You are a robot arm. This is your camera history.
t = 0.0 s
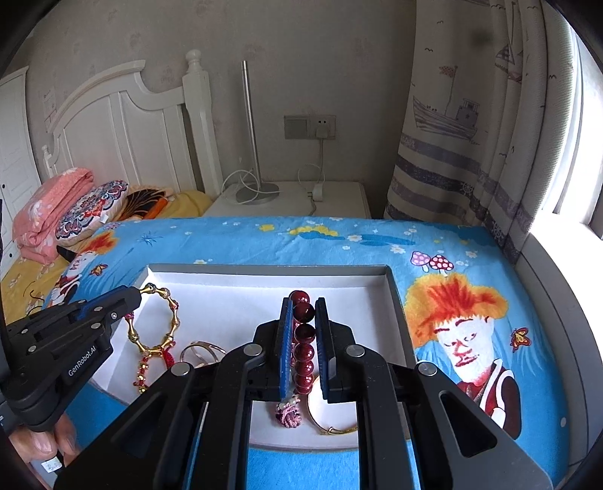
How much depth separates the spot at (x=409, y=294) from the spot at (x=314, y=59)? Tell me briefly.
My estimate is 324mm.
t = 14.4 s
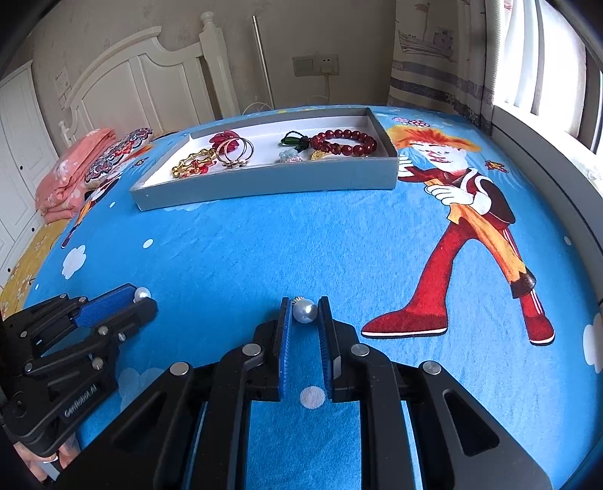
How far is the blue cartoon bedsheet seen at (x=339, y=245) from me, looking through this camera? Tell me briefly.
The blue cartoon bedsheet seen at (x=339, y=245) sits about 160mm away.
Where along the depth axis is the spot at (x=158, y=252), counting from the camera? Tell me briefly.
That's 183mm.
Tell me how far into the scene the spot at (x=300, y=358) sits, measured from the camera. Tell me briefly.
Maybe 113mm.
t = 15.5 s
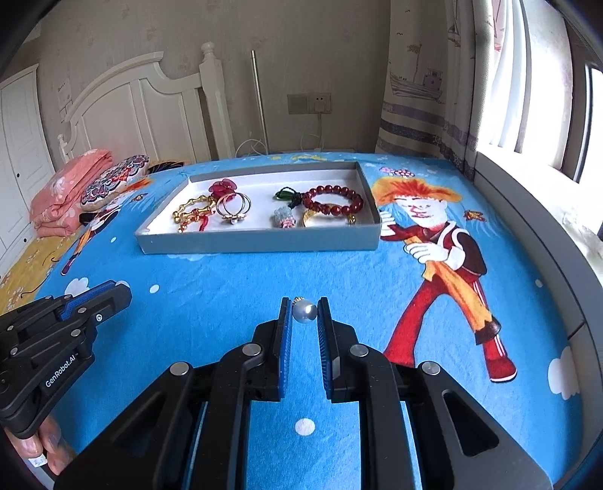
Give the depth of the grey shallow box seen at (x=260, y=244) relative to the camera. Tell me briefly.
The depth is 231mm.
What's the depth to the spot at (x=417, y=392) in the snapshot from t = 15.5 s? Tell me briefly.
Depth: 58mm.
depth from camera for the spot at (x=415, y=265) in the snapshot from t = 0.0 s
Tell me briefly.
Somewhere near 267mm.
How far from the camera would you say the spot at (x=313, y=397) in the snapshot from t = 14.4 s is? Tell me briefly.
It's roughly 99mm from the lens.
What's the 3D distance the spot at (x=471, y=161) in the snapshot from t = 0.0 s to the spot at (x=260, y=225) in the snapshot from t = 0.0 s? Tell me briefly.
Estimated: 467mm.
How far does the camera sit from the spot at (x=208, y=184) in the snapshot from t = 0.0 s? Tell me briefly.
Estimated at 811mm.
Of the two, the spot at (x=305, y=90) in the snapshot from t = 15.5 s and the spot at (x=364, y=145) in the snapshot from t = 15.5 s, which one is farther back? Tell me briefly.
The spot at (x=364, y=145) in the snapshot from t = 15.5 s is further.
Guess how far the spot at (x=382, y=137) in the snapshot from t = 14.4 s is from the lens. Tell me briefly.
I'd say 221mm.
